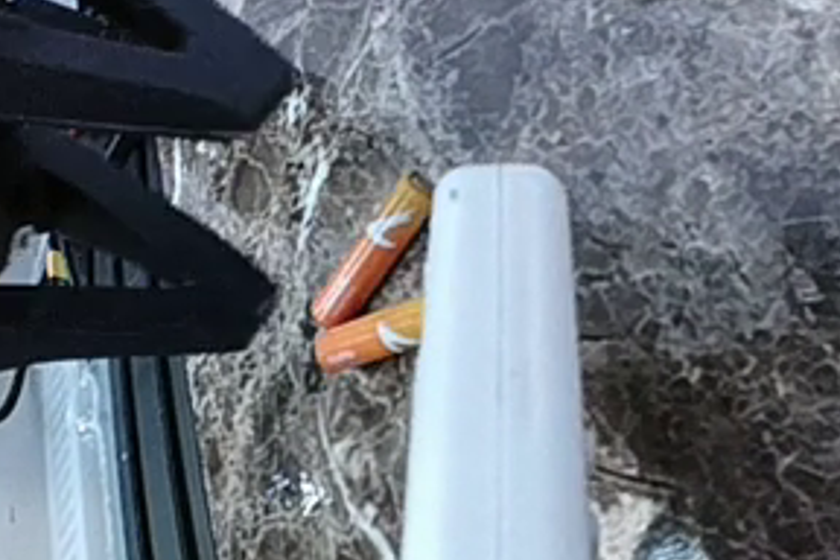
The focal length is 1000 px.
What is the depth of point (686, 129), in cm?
16.9
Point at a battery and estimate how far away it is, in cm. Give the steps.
Position in the image: (401, 220)
Opposite edges: (322, 328), (427, 180)
Size in the image = √((427 - 322)² + (328 - 180)²) = 181 px
Real size ≈ 4.3 cm
Distance = focal length · real size / size in the image = 1000 · 4.3 / 181 = 23.8 cm
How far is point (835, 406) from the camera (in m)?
0.136
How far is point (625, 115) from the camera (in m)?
0.183
